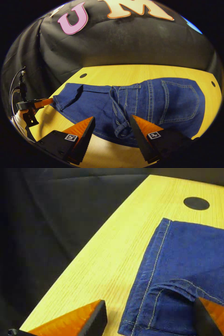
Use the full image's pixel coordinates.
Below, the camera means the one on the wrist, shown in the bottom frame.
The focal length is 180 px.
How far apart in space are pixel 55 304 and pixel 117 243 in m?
0.124

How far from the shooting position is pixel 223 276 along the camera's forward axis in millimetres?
171

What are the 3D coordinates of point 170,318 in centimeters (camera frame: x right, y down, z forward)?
(4.9, 7.0, 14.5)

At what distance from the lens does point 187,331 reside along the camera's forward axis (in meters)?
0.132

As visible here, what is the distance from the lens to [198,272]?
184 millimetres

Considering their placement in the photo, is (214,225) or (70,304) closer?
(70,304)

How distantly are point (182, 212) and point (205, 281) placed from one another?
17.2cm

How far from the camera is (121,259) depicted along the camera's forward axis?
222 millimetres

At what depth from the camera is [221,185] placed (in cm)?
36.1

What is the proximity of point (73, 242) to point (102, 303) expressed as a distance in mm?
532

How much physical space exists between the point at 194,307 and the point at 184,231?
14.1cm

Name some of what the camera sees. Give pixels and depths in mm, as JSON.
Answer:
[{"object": "yellow wooden table", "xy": [106, 259], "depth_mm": 225}]

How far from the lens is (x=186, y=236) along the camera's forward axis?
23.4 centimetres

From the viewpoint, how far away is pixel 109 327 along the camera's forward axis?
0.506 feet

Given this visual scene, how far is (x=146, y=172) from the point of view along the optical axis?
416 mm

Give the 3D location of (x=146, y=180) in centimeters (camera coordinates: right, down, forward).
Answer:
(8.1, -20.0, 40.5)

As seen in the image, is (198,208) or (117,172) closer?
(198,208)

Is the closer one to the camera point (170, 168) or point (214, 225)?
point (214, 225)
